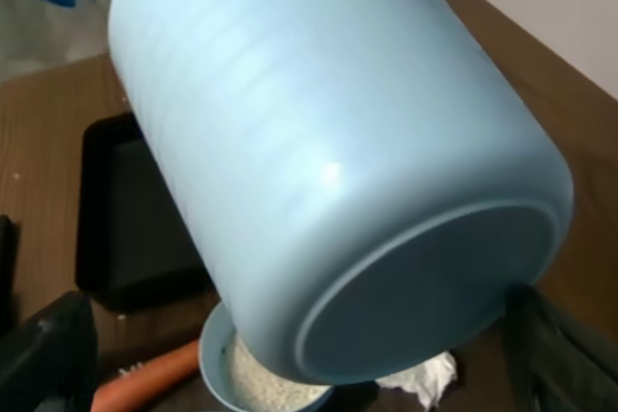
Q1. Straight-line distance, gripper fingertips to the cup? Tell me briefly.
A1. The cup sits 4.2 cm from the gripper's fingertips.

